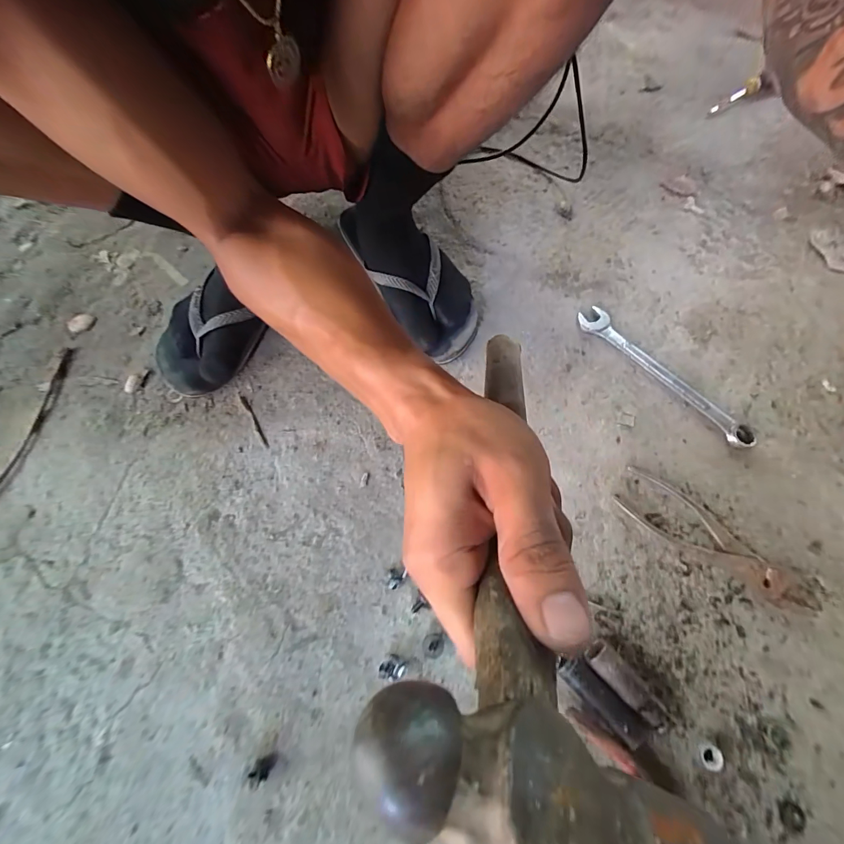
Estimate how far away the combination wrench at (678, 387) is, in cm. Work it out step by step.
Edges: (580, 311), (755, 445)
Physical span across the view: about 25.8 cm
Span in pixels = sqrt((755 - 580)^2 + (445 - 311)^2) = 220 px
Focal length: about 370 px
Depth = focal length * physical span / span in pixels = 370 * 25.8 / 220 = 43.4 cm
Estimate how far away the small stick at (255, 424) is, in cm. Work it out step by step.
Edges: (241, 394), (267, 448)
Physical span across the view: about 6.9 cm
Span in pixels = sqrt((267 - 241)^2 + (448 - 394)^2) = 60 px
Depth = focal length * physical span / span in pixels = 370 * 6.9 / 60 = 42.5 cm
